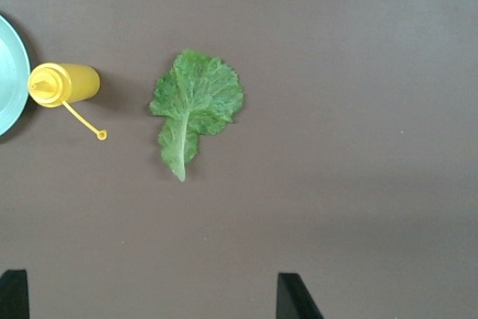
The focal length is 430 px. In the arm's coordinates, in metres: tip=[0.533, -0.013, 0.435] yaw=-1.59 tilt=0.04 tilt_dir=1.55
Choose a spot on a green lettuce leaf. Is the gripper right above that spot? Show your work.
Green lettuce leaf: pixel (197, 93)
Going straight down, the gripper lands at: (187, 136)
Offset right in the image ≈ 0.015 m
Offset up in the image ≈ 0.057 m
Image right, in the arm's axes = (cos(yaw), sin(yaw)) = (cos(-1.59), sin(-1.59)) = (-0.019, -1.000)
Image up, in the arm's axes = (-sin(yaw), cos(yaw)) = (1.000, -0.019)
Move = offset right × image right + offset up × image up = 0.015 × (-0.019, -1.000) + 0.057 × (1.000, -0.019) = (0.057, -0.016) m
New position = tip + move = (0.533, -0.013) + (0.057, -0.016) = (0.590, -0.029) m
Distance to move = √(0.057² + (-0.016)²) = 0.059 m
Lined up (within 0.02 m)? 0.059 ≥ 0.02, so no
